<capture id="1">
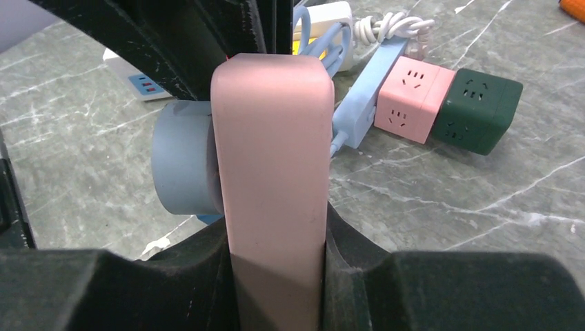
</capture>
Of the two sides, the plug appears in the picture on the right.
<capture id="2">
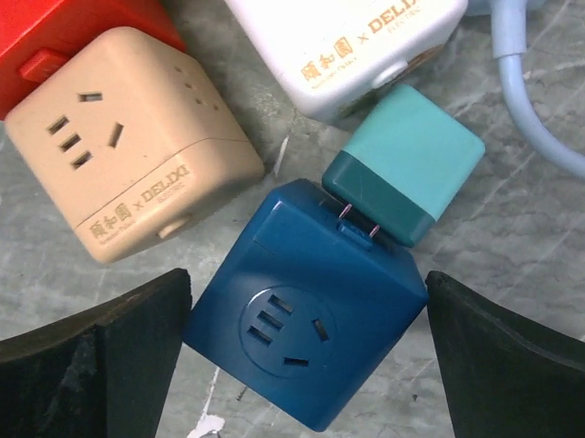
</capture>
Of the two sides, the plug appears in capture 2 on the left.
